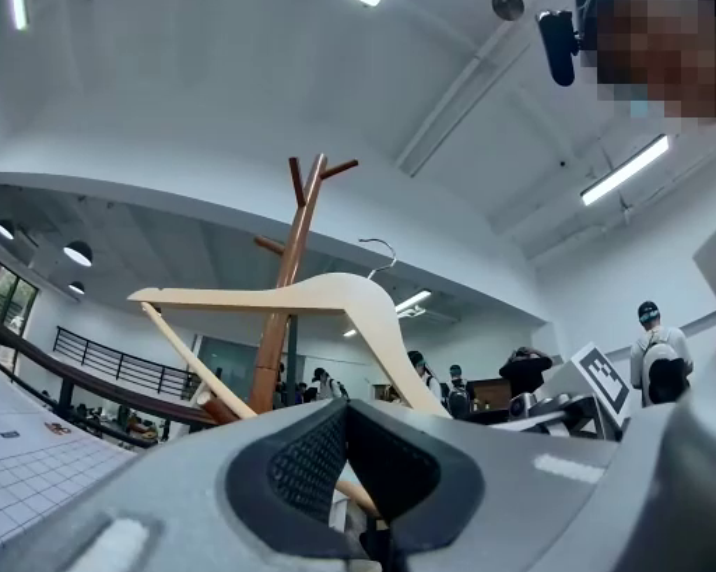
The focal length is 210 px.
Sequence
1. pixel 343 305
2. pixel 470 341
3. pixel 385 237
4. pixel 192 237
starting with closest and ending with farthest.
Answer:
pixel 343 305, pixel 385 237, pixel 192 237, pixel 470 341

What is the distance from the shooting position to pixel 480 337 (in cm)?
371.4

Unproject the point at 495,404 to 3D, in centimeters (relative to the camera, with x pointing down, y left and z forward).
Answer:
(198.5, -239.0, 298.0)

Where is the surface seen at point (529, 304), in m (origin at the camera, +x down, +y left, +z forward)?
(0.208, -2.236, 2.364)

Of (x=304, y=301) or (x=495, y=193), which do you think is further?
(x=495, y=193)

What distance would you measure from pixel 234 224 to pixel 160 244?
3.851 m

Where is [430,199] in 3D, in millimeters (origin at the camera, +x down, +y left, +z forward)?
(-941, -784, 2175)

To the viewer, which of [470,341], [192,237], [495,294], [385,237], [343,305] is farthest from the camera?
[470,341]

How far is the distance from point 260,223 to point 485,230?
2.620 metres

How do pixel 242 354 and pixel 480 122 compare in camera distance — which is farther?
pixel 242 354

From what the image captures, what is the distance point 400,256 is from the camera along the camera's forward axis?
1601 millimetres

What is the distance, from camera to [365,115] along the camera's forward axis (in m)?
1.806

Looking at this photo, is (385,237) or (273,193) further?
(385,237)

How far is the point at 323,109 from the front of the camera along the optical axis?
5.760 ft

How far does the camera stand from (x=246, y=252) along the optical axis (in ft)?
12.105

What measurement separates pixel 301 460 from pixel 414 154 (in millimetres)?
2563

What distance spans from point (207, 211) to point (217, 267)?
3603 mm

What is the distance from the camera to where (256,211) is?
121.4 centimetres

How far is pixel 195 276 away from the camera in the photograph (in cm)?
427.6

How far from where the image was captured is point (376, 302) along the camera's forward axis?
181 millimetres

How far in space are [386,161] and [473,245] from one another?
130.9 centimetres

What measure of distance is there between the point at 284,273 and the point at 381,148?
238.5 cm

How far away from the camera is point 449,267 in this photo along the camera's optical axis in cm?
182.8
